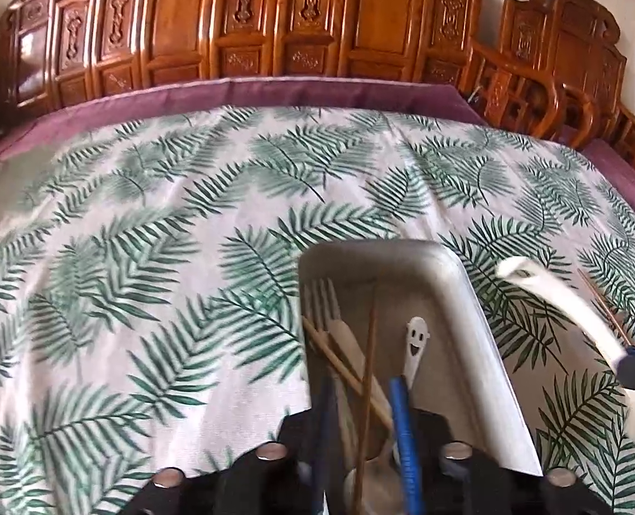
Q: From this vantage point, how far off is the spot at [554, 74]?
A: Maybe 101.5 cm.
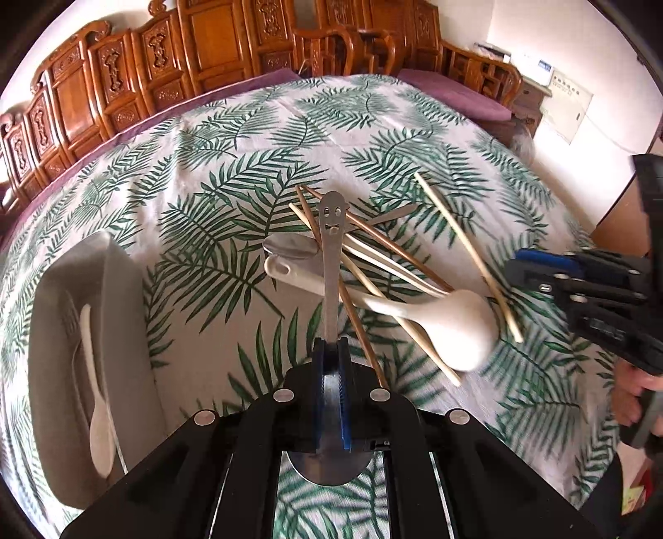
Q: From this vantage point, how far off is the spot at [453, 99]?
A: Maybe 65.2 cm.
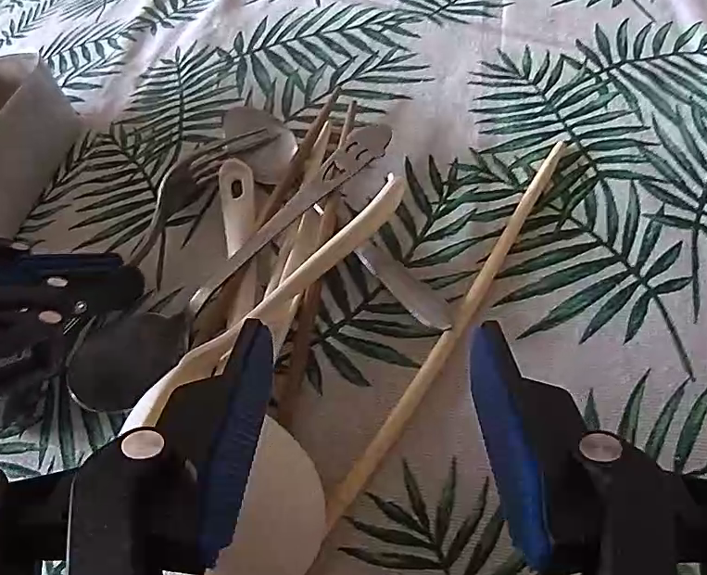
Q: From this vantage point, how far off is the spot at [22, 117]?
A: Maybe 25.8 cm.
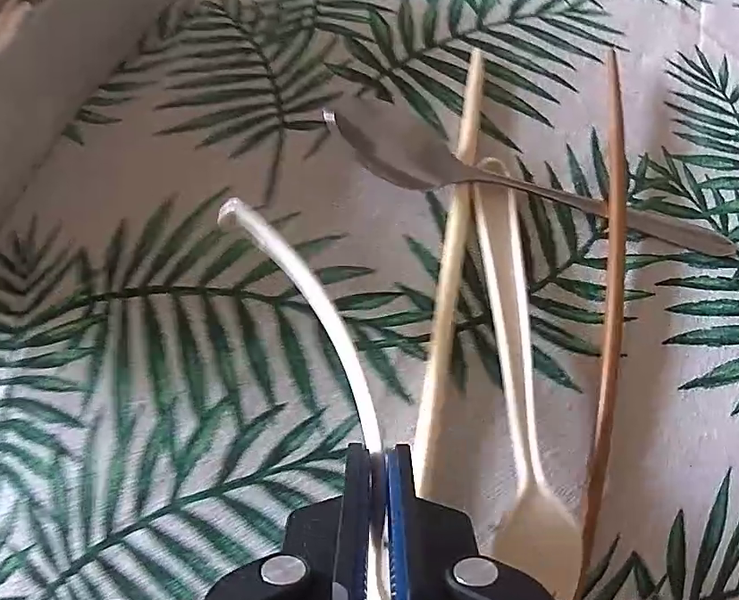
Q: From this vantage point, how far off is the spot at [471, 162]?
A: Maybe 17.7 cm.
